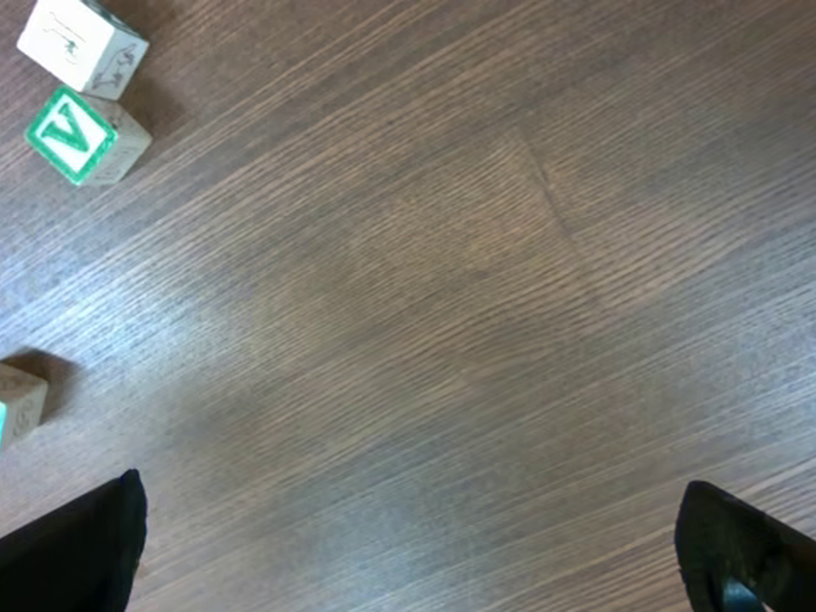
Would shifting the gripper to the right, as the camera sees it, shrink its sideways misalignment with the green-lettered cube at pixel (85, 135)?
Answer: no
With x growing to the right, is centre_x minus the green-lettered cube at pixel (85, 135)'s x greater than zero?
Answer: yes
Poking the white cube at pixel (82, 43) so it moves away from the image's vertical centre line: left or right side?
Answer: right
